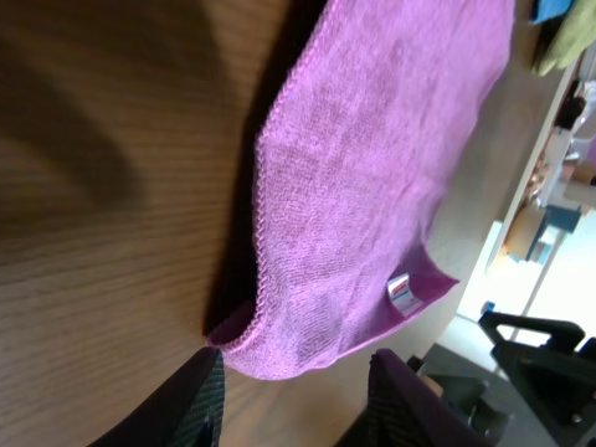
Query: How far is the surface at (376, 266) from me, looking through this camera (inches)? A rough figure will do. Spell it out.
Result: Twelve inches.
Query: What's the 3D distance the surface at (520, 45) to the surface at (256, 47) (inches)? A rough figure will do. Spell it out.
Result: Seventeen inches.
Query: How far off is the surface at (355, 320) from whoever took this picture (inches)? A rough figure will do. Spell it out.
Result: Twelve inches.
